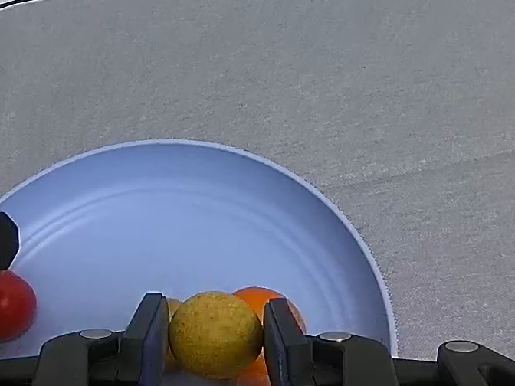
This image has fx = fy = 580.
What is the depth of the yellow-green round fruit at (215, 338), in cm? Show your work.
Physical size ≈ 2.1 cm
Edge pixels: (215, 292), (215, 380)
Apparent size = 380 - 292 = 88 px
Depth = focal length * physical size / apparent size = 580 * 2.1 / 88 = 13.8 cm
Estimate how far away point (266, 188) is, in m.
0.254
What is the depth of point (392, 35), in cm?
32.9
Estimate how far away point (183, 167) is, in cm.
26.6
